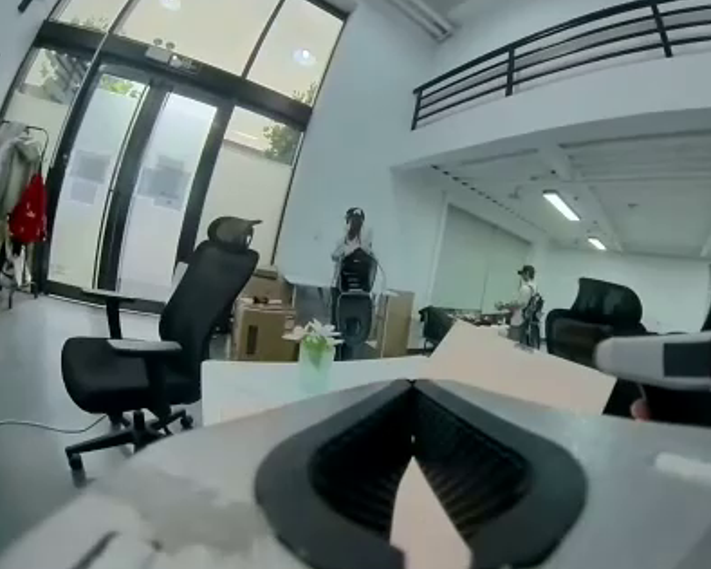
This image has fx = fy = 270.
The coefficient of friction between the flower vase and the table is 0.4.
In terms of depth, which comes first from the camera: the spot at 230,253 or the point near 533,376? Tell me briefly.
=> The point near 533,376, I think.
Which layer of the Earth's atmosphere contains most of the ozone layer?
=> The stratosphere.
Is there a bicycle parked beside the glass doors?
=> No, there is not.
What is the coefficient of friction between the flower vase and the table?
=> The coefficient of friction between the flower vase and the table is 0.4.
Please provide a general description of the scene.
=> The photo shows a bright indoor workspace with white walls, tall glass doors and an upper level with a dark railing. Office chairs, cardboard boxes and a table with a small vase of flowers are visible, and two people stand in the background. A dark gripper occupies the foreground.
